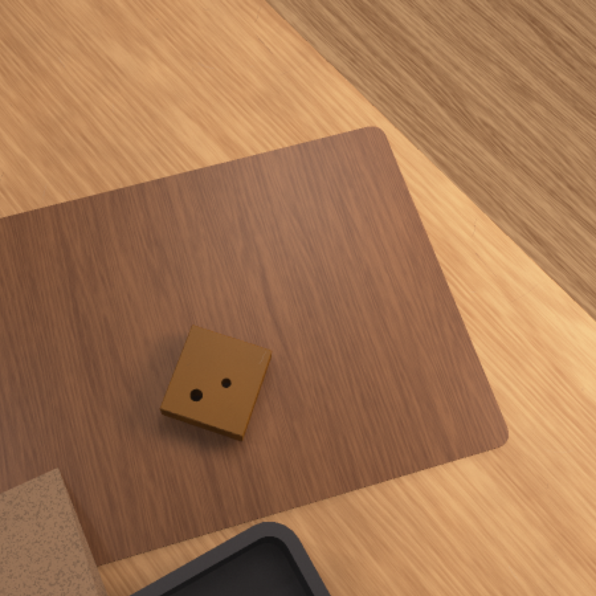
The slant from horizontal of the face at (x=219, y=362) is 0°.
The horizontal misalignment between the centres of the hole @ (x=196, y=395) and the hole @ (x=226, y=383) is 0.021 m.
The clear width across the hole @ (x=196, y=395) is 0.008 m.
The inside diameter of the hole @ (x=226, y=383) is 0.007 m.
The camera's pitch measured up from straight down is 23°.
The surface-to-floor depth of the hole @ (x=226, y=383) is 0.011 m.
